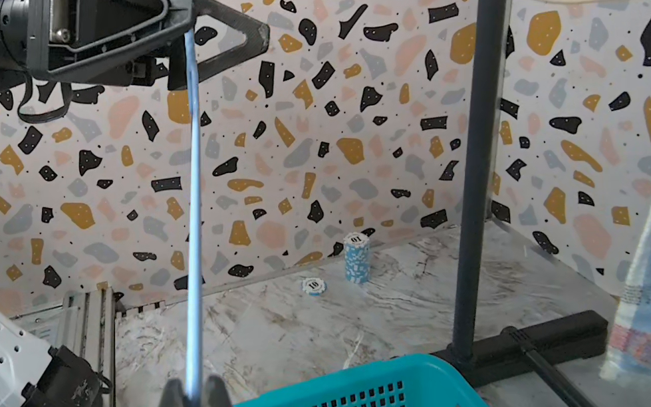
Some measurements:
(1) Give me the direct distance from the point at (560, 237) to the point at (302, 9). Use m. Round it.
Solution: about 0.55 metres
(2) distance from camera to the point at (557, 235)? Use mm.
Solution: about 884 millimetres
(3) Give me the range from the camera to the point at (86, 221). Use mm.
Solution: about 704 millimetres
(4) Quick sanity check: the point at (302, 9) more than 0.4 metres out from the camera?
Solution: yep
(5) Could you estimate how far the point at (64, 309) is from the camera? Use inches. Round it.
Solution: about 28 inches
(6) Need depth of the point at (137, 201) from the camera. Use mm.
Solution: about 729 millimetres
